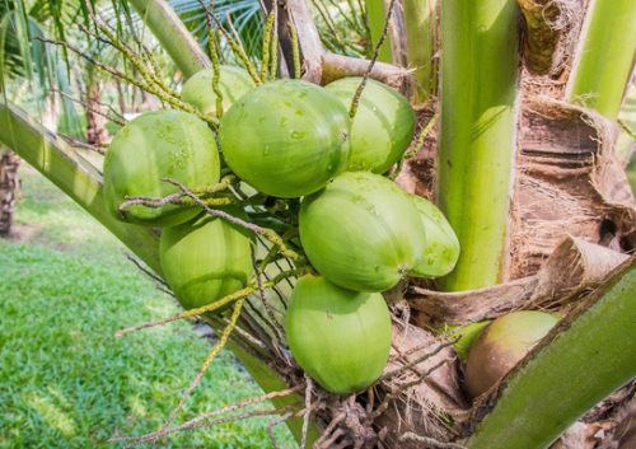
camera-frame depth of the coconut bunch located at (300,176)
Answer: 156.6 centimetres
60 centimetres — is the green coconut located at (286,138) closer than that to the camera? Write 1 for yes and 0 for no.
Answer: 0
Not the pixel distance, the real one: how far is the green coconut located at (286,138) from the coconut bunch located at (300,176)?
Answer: 6.2 centimetres
